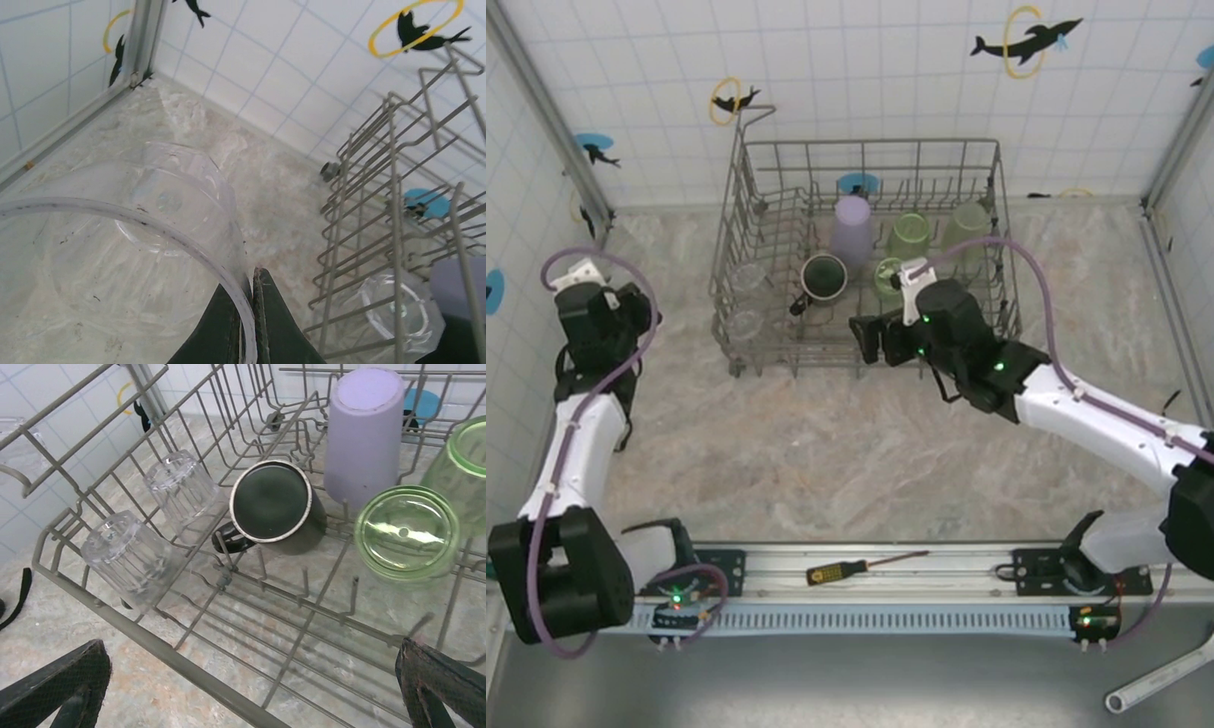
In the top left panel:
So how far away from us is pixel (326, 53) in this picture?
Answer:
Around 42.8 cm.
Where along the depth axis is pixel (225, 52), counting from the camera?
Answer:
I'd say 46.9 cm.
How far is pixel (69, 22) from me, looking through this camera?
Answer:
32.1 cm from the camera.
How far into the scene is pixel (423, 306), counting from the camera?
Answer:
That's 24.1 cm.
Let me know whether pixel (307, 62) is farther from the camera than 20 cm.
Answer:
Yes
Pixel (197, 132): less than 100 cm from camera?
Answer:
Yes
